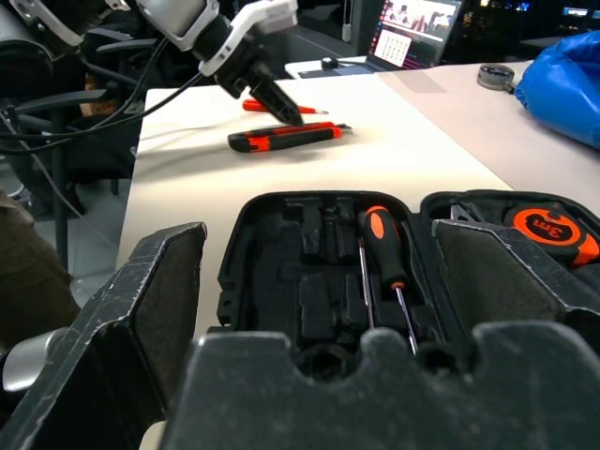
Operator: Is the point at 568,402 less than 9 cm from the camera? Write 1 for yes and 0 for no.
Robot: 1
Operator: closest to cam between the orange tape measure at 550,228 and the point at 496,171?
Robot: The orange tape measure at 550,228
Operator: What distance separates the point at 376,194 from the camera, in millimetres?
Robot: 305 mm
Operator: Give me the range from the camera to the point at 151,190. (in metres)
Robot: 0.360 m
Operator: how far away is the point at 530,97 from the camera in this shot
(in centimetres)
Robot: 45.7 cm
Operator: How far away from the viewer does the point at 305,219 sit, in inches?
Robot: 11.4 in
